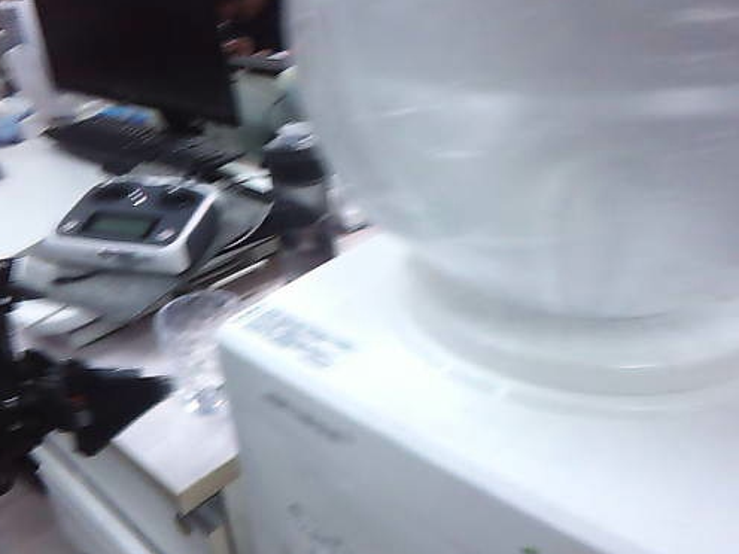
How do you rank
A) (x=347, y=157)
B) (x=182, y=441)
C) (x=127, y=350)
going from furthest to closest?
(x=127, y=350) > (x=182, y=441) > (x=347, y=157)

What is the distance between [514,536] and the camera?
0.876ft

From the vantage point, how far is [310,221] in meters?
0.774

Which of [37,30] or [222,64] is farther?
[37,30]

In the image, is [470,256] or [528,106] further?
[470,256]

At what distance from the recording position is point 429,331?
35.5 cm

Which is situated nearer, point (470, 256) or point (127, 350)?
point (470, 256)

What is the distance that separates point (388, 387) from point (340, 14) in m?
0.167

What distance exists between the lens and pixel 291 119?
1166 millimetres

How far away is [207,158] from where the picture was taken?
105.6 cm

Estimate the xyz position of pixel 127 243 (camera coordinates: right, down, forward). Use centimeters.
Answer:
(-26.6, -3.7, 73.8)

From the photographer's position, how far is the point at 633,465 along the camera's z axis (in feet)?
0.888

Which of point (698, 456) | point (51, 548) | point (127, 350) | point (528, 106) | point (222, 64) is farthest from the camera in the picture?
point (51, 548)

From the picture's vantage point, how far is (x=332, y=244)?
31.92 inches

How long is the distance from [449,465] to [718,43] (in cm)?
17.9

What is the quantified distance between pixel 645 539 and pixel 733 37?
6.54 inches

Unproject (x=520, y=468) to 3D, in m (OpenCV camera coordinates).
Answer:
(0.061, 0.077, 0.273)

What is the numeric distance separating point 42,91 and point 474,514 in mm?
1406

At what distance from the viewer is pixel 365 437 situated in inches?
12.27

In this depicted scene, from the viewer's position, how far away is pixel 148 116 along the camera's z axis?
1296 mm

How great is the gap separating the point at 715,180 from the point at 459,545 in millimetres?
177

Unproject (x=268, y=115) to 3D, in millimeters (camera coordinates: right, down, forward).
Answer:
(-170, -273, 1152)

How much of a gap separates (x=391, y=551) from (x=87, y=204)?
0.620 metres
